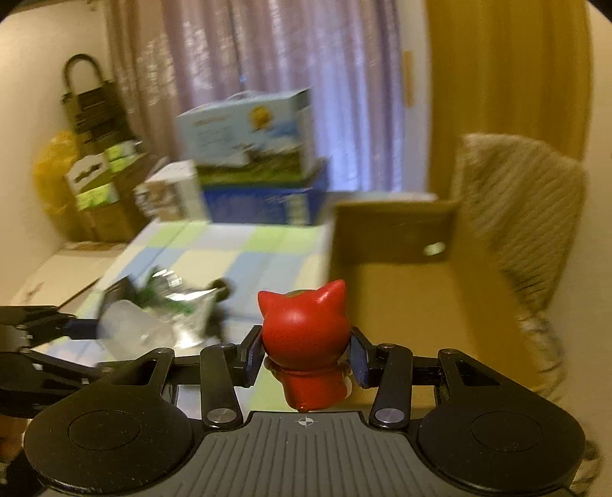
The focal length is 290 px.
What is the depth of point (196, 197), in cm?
67.5
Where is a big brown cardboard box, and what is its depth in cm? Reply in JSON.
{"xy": [413, 299], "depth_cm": 43.9}
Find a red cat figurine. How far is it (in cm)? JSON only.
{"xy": [306, 328], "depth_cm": 11.8}
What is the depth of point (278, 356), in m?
0.120
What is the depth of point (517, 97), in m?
0.469
